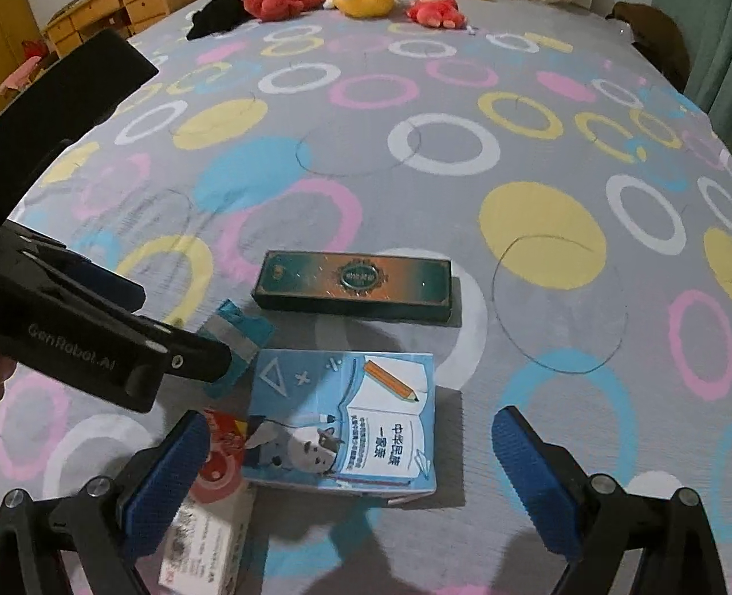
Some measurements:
depth excess of the dark green box near x=354, y=287 over the light blue carton near x=346, y=419 - 6 cm
depth excess of the spot at x=185, y=75 over the spot at x=384, y=291 - 26 cm
depth excess of the spot at x=382, y=134 over the spot at x=360, y=251 - 7 cm
depth excess of the bed near x=543, y=222 over the spot at x=486, y=508 - 10 cm
depth excess of the spot at x=291, y=32 over the spot at x=410, y=61 - 12 cm
est. distance the spot at x=382, y=134 to the dark green box near x=354, y=287 - 19 cm
